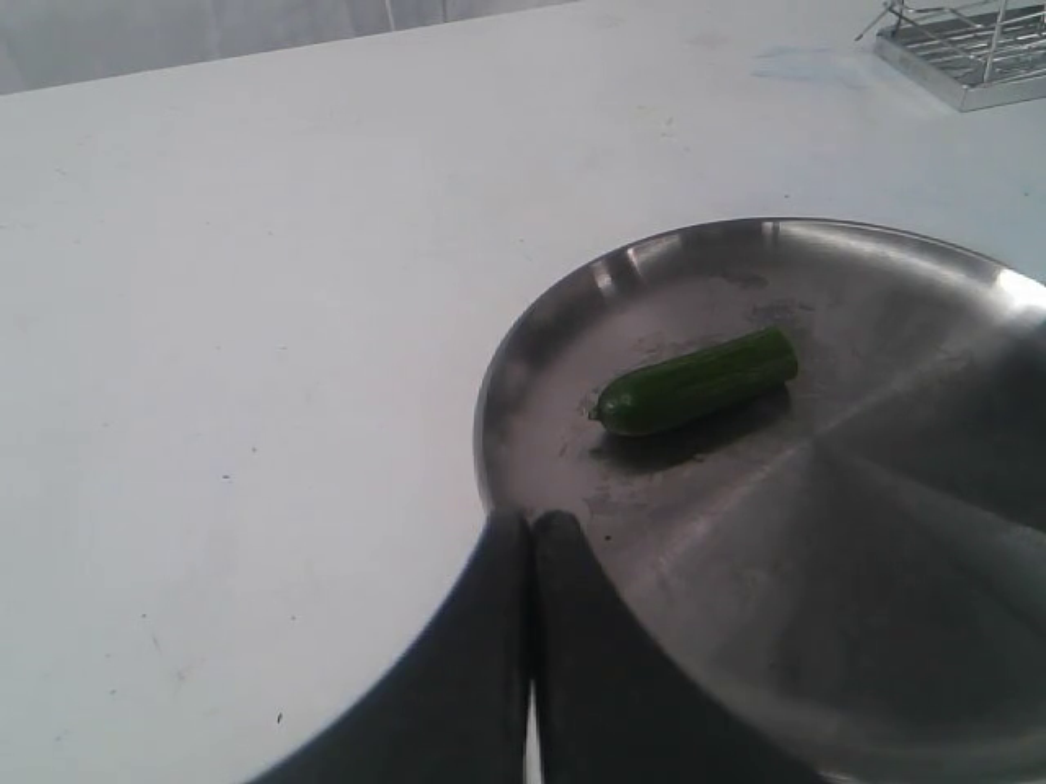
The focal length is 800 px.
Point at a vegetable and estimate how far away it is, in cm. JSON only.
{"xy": [695, 381], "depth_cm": 30.6}
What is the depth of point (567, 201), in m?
0.453
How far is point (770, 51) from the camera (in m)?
0.592
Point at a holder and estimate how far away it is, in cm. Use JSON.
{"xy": [965, 49], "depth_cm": 57.1}
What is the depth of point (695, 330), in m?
0.357
